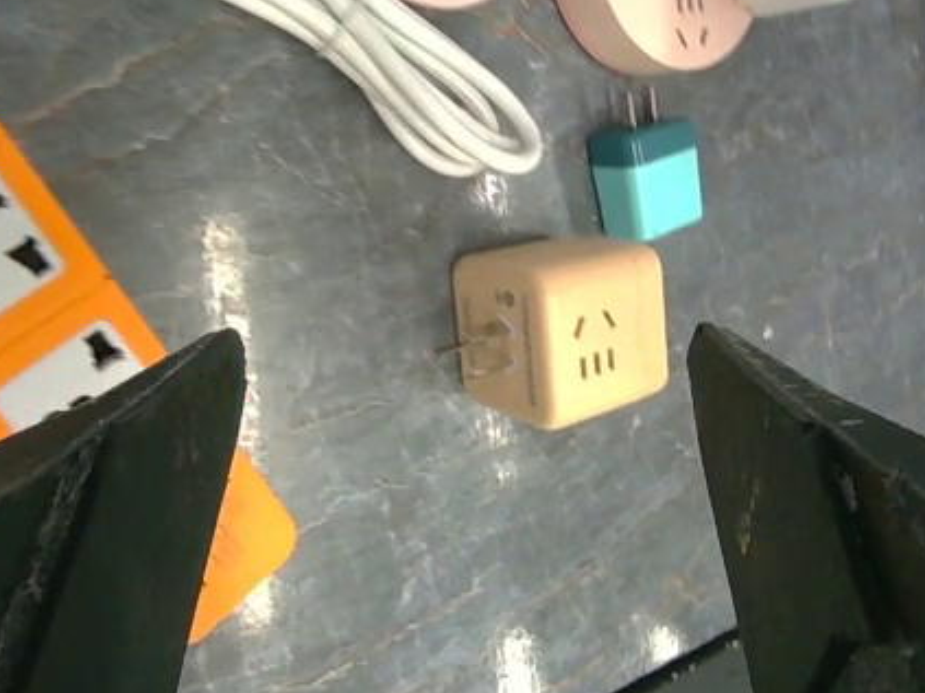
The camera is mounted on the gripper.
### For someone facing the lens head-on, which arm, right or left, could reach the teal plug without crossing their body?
Left

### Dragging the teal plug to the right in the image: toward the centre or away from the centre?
Away from the centre

